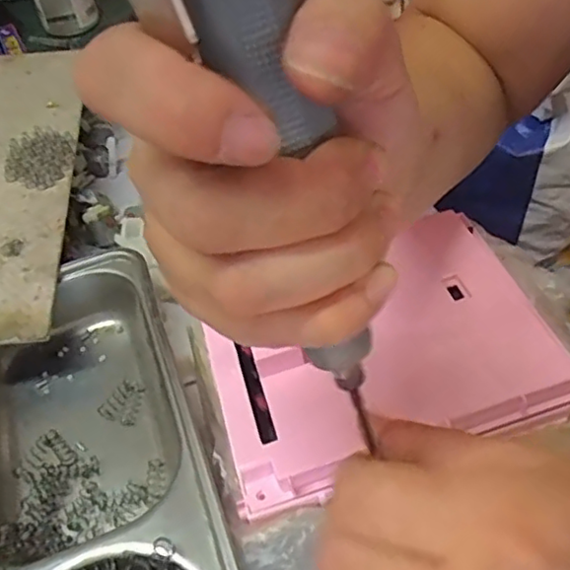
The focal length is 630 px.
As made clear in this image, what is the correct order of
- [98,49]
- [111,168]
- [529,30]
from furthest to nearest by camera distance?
[111,168]
[529,30]
[98,49]

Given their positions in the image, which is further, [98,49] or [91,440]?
[91,440]

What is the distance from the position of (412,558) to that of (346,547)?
2.1 centimetres

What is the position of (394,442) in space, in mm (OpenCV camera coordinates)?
(37, 53, 218)

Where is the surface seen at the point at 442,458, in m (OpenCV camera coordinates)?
(0.051, 0.056, 0.209)

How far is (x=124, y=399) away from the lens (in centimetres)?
35.0

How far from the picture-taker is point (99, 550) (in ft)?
0.88

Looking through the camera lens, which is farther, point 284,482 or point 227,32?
point 284,482

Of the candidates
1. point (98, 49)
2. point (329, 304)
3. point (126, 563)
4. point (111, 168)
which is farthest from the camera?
point (111, 168)

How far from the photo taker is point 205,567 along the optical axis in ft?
0.84

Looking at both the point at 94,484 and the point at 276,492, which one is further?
the point at 94,484

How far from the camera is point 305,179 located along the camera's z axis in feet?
0.46

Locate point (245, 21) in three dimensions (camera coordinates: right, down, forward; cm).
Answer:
(-0.9, -5.7, 13.2)

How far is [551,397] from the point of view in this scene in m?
0.28

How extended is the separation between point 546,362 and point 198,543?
0.17 metres

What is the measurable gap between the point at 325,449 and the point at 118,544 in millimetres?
94

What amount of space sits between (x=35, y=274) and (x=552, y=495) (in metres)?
0.30

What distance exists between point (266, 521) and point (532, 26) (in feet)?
0.85

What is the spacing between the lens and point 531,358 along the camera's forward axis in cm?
28.0

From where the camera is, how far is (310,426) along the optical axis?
0.898 ft

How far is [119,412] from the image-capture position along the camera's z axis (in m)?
0.35

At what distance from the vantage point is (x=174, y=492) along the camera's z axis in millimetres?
282
